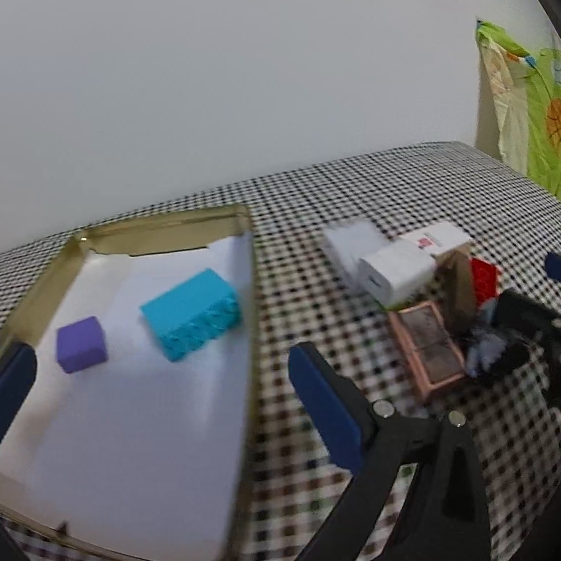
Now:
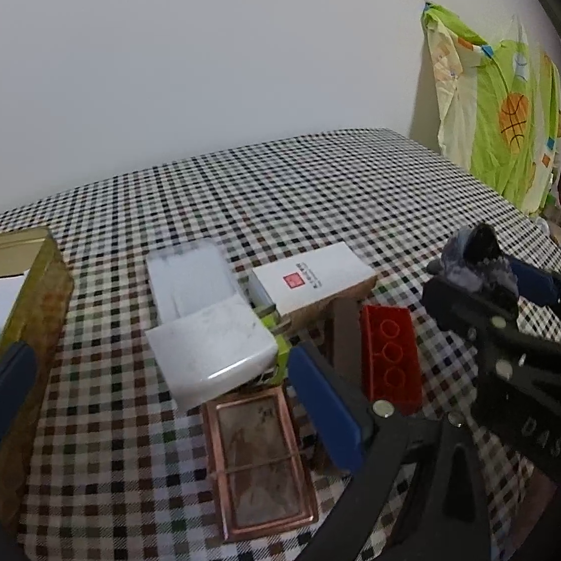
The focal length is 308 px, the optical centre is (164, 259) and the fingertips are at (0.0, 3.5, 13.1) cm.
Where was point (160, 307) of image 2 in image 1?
[342, 260]
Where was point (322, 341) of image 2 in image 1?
[442, 282]
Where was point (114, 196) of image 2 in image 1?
[259, 193]
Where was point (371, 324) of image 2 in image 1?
[473, 270]
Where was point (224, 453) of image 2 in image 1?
[412, 338]
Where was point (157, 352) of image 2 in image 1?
[375, 266]
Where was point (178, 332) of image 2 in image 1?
[381, 255]
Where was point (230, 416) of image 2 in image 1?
[408, 318]
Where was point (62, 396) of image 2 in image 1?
[278, 328]
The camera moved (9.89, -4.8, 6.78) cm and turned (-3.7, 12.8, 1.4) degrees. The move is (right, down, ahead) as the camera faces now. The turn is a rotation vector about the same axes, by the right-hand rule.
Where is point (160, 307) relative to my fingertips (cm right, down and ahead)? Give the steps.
In image 1: (342, 260)
Lens distortion: too large to triangulate
Depth ≈ 18.5 cm
Right of the camera = (x - centre x) × depth / focal length = (160 - 164) × 18.5 / 308 = -0.2 cm
Down from the camera = (y - centre y) × depth / focal length = (307 - 259) × 18.5 / 308 = 2.9 cm
Offset = (right, down, depth) - fingertips = (-0.2, 2.9, 18.5) - (0.0, 3.5, 13.1) = (-0.2, -0.6, 5.4) cm
Is that point where the fingertips would close? no
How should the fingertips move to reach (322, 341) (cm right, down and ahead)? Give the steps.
In image 1: (442, 282)
Lens distortion: large, but it has little effect on this depth
Corrected for the turn = (442, 282) rotated by (3.7, -12.8, -1.4) degrees = (336, 255)
Disparity in y = 255 - 341 = -86 px
Pixels from centre = 255 - 259 = -4 px
Depth = (focal length × move down - pixels from centre × move ahead) / disparity = (308 × (-4.8) - (-4) × 6.78) / (-86) = (-1478.4 - (-27.12)) / (-86) = -1451.28 / (-86) = 16.9 cm
Right of the camera ≈ 9.8 cm
Down from the camera ≈ 5.1 cm
Offset = (right, down, depth) - fingertips = (9.8, 5.1, 16.9) - (0.0, 3.5, 13.1) = (9.8, 1.6, 3.8) cm
Is that point where the fingertips would close? no
